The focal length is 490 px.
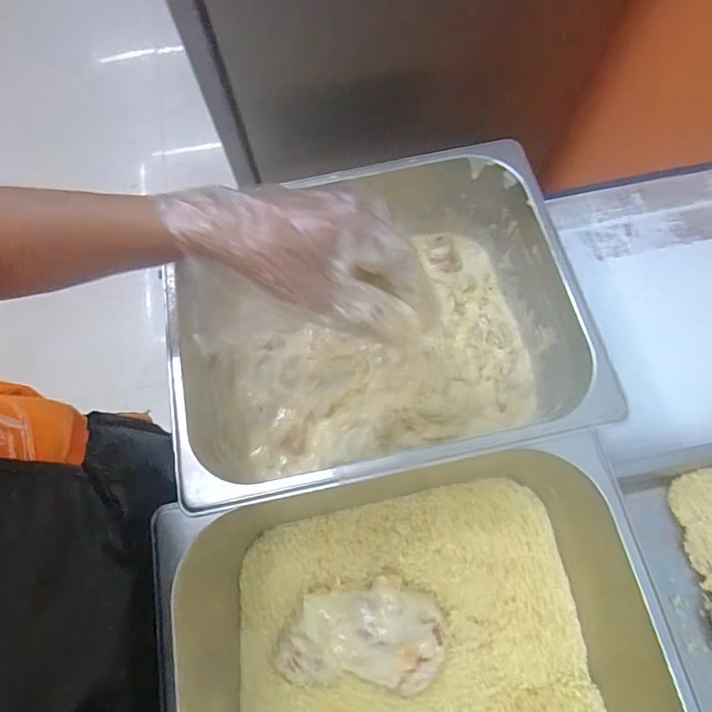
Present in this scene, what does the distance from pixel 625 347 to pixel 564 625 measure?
28.0 cm

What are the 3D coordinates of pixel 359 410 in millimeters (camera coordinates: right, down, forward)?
(4, 50, 448)

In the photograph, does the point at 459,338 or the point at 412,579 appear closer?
the point at 412,579

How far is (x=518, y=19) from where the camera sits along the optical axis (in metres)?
0.838

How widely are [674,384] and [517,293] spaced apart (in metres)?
0.200

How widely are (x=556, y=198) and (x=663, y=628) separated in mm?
454

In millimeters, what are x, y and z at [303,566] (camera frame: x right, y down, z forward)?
(-47, 190, 439)

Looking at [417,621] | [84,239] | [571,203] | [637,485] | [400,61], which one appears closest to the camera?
[84,239]

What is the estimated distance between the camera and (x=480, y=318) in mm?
479

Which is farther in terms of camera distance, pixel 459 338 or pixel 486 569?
pixel 459 338

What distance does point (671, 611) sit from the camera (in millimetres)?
423

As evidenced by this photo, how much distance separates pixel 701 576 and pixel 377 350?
34.9 centimetres

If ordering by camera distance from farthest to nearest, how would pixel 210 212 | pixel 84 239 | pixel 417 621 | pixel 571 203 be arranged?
pixel 571 203 > pixel 417 621 > pixel 84 239 > pixel 210 212

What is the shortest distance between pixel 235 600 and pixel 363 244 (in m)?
0.331

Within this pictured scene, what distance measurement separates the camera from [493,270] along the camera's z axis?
19.51 inches

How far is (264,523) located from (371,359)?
0.182m

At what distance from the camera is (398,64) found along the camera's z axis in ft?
3.383

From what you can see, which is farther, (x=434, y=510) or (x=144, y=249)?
(x=434, y=510)

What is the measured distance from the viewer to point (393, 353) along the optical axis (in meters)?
0.468

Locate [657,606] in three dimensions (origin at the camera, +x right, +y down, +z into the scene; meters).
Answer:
(0.261, 0.217, 0.421)

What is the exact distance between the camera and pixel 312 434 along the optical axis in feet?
1.458

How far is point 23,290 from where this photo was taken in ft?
1.095

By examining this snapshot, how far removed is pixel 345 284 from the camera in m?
0.290
